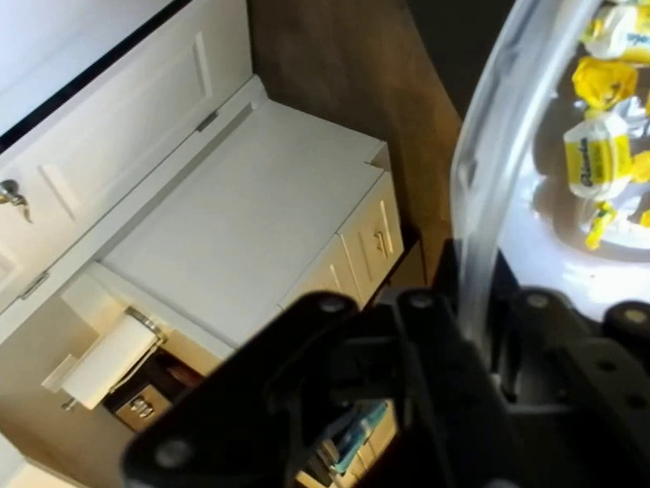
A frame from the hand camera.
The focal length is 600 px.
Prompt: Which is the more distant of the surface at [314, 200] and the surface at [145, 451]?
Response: surface at [314, 200]

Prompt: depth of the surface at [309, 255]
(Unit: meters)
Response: 1.68

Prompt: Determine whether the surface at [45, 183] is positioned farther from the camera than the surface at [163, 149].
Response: No.

